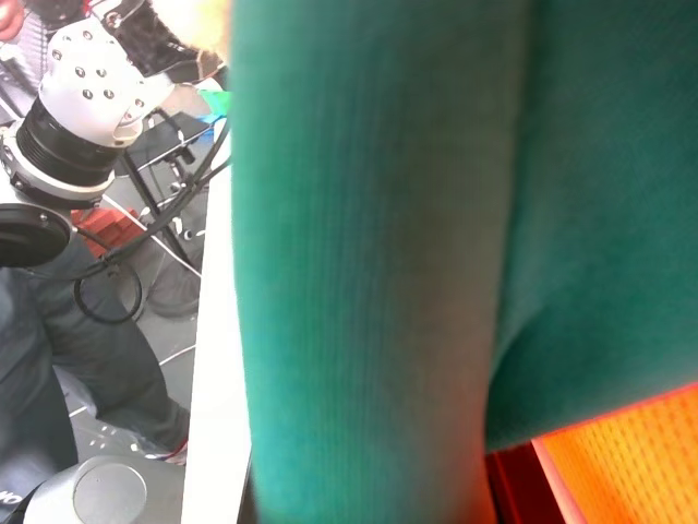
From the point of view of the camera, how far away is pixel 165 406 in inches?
37.97

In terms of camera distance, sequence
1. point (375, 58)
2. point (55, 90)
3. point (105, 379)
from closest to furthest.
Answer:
point (375, 58) → point (55, 90) → point (105, 379)

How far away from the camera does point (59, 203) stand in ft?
0.874

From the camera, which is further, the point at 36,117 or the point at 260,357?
the point at 36,117

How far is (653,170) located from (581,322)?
0.022 metres

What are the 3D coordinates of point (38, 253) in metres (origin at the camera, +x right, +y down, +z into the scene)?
(-0.200, -0.005, 0.278)

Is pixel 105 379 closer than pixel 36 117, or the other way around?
pixel 36 117

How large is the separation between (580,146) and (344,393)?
0.139 ft

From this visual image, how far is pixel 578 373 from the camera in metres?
0.064

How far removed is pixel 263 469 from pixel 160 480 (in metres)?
0.373

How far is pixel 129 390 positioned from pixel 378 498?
93.6 cm

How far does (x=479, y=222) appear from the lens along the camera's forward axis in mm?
52

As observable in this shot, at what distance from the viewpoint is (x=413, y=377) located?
2.15 inches

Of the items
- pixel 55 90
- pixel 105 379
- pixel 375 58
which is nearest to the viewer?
pixel 375 58

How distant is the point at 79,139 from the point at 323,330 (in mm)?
253

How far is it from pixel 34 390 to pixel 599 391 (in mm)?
751

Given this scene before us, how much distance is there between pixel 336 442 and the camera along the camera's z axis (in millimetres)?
56

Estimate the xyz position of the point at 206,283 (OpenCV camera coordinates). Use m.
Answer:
(-0.104, 0.016, 0.326)

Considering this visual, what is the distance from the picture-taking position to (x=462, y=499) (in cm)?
6.4

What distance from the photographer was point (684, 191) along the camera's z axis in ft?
0.173

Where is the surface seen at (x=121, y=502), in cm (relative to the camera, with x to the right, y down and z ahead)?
(-17.3, 18.8, 33.2)

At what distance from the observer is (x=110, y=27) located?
0.216 m
